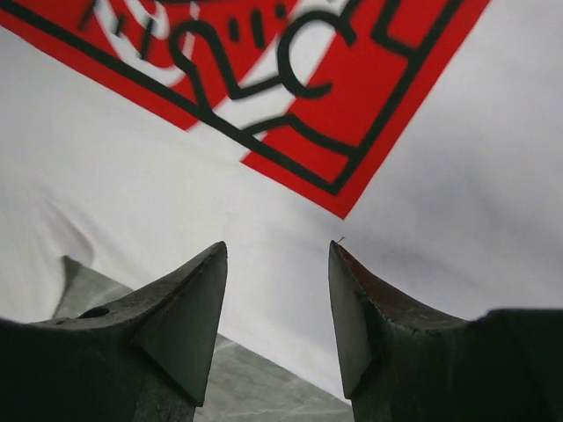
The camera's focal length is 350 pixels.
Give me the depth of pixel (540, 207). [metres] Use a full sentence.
Along the camera's viewing axis, pixel (540, 207) is 0.187 m out.

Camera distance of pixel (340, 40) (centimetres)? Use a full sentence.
In camera coordinates, pixel (340, 40) has a depth of 17.3 cm.

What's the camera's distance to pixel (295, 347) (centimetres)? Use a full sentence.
Looking through the camera, pixel (295, 347) is about 23.6 cm away.

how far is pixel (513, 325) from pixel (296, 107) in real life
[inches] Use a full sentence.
Between pixel (296, 107) and pixel (513, 325), the distance is 6.7 in.

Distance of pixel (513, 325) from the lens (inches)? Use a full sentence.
Relative to the camera, pixel (513, 325) sits at a depth of 1.3 in.

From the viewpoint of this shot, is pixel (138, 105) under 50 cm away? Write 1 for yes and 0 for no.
1

